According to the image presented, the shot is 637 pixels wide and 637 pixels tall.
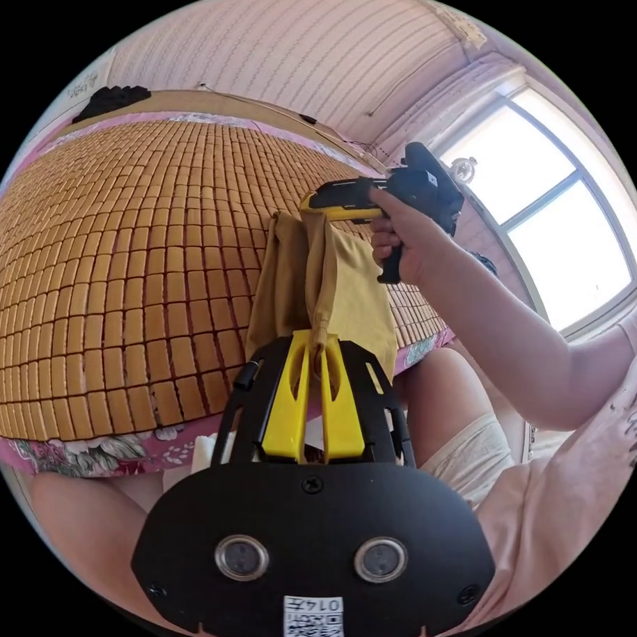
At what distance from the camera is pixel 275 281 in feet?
0.799

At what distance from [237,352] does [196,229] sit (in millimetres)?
181

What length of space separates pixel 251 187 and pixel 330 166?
1.566 feet

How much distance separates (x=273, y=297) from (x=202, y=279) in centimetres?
8.7

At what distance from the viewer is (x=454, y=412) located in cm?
27.5

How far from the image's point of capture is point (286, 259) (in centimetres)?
24.8

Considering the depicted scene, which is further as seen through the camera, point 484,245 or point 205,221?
point 484,245

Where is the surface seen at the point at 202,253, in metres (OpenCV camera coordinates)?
(-0.146, -0.083, 0.216)

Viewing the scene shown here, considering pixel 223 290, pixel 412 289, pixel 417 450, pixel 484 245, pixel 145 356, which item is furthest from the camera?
pixel 484 245

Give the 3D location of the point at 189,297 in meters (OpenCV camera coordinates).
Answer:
(-0.139, -0.024, 0.185)

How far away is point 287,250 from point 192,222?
14.4 cm

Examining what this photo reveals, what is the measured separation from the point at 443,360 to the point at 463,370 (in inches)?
2.08

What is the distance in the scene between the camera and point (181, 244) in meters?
0.204

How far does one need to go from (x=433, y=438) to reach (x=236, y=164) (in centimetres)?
67.3

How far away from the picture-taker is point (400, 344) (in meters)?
0.347

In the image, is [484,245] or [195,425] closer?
[195,425]

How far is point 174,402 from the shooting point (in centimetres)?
13.7

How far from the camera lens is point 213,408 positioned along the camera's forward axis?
154 mm

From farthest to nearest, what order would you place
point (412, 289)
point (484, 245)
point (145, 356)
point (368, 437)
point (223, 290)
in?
point (484, 245)
point (412, 289)
point (223, 290)
point (145, 356)
point (368, 437)

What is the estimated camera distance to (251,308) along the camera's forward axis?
220mm

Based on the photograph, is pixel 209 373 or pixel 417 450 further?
pixel 417 450

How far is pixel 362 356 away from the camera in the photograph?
9.9 cm

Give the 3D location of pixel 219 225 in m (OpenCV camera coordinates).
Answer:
(-0.142, -0.135, 0.247)
